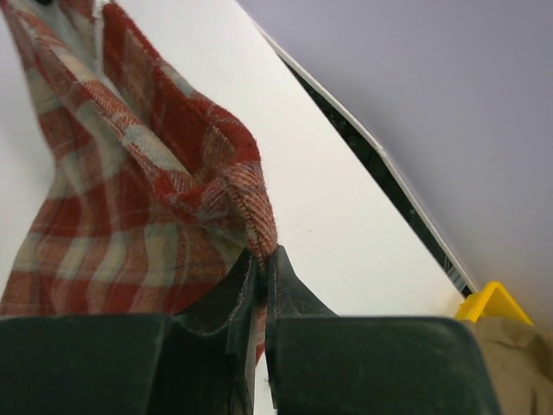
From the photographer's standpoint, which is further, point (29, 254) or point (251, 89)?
point (251, 89)

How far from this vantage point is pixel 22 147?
1.402ft

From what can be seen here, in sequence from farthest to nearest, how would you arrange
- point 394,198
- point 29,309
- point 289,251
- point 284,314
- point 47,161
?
1. point 394,198
2. point 289,251
3. point 47,161
4. point 29,309
5. point 284,314

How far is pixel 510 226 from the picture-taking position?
573 millimetres

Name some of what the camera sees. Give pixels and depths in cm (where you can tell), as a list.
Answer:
- yellow tray (488, 303): 60.4 cm
- plaid skirt (130, 173)
- desk (346, 199): 62.2 cm

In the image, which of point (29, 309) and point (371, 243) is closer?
point (29, 309)

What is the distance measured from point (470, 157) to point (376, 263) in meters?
0.238

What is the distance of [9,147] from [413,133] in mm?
623

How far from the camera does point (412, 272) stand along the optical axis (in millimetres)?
621

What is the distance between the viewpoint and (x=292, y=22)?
2.260 ft

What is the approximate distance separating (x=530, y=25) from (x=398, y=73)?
193mm

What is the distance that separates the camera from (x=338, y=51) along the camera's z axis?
0.653 m

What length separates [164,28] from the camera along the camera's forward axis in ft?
1.956

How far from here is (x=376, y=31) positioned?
58.3cm

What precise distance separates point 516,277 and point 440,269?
124 millimetres

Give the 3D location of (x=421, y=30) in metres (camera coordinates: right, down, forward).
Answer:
(0.222, -0.273, 0.532)

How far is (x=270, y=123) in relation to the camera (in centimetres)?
61.3

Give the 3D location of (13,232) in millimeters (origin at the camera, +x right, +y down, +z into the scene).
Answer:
(-309, 32, 389)
